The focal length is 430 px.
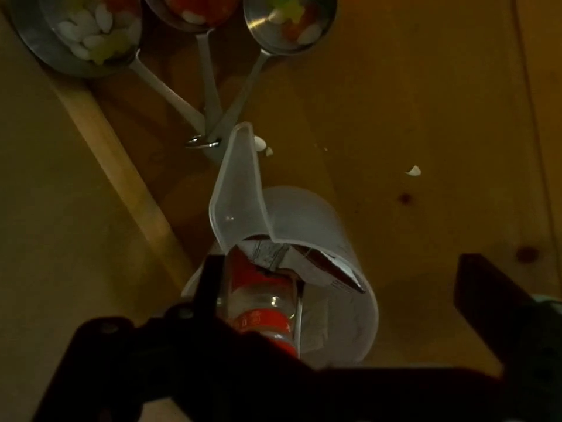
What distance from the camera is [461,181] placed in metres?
0.355

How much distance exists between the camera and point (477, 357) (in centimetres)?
44.1

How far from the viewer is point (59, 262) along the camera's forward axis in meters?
0.251

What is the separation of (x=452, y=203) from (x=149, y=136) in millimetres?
256

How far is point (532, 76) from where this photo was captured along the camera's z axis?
1.036 ft

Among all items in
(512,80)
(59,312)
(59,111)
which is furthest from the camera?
(512,80)

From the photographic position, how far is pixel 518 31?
30.3cm

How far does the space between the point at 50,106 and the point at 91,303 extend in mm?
133

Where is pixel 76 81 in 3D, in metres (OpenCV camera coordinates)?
(-0.153, -0.097, 0.316)

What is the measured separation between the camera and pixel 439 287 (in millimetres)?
404

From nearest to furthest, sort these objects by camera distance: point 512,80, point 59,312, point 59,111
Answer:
point 59,312 → point 59,111 → point 512,80

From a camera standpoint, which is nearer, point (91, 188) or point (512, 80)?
point (91, 188)

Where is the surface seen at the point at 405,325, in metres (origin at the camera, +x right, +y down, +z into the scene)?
(0.121, 0.112, 0.426)

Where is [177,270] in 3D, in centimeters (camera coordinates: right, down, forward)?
(-9.1, 5.2, 37.1)

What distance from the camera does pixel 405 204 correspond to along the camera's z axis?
1.203 ft

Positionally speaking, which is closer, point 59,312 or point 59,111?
point 59,312

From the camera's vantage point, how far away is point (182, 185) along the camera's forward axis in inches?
14.40

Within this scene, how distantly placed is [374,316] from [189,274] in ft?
0.604

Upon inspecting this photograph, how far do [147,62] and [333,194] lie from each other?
180 mm

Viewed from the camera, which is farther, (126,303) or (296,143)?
(296,143)

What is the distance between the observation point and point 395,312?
1.375 ft

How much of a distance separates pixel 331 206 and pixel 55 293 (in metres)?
0.214

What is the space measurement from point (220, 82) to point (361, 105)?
10.9cm
